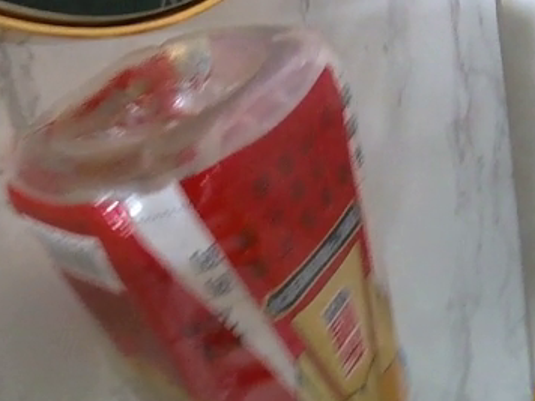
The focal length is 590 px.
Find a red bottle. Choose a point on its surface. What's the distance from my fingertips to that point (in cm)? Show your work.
Where the fingertips would meet: at (239, 385), depth ≈ 9.5 cm
Red bottle: at (221, 265), depth ≈ 8.9 cm
Ahead = object depth − fingertip depth = 8.9 − 9.5 = -0.6 cm
Right of the fingertips ≈ -0.3 cm
Down from the fingertips ≈ -2.0 cm
Straight-line distance = √(ahead² + right² + down²) = √((-0.6)² + (-0.3)² + (-2.0)²) = 2.1 cm
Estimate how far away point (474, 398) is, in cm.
32.8
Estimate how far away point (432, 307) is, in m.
0.27
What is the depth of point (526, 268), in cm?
35.9
